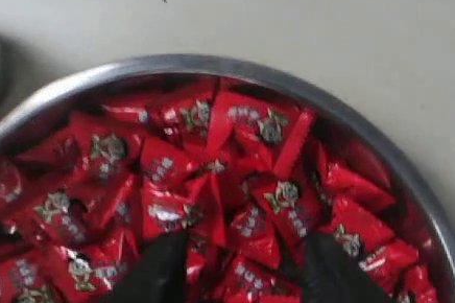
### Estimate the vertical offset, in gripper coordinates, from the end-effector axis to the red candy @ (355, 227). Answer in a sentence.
The gripper should go 40 millimeters down.

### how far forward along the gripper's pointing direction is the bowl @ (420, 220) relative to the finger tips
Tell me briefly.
Looks like 76 millimeters.

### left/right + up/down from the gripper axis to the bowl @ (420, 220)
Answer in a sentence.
You'd move 69 millimeters right and 32 millimeters down.

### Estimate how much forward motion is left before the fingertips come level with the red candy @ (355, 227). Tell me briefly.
86 millimeters from the fingertips.

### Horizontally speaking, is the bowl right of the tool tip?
Yep

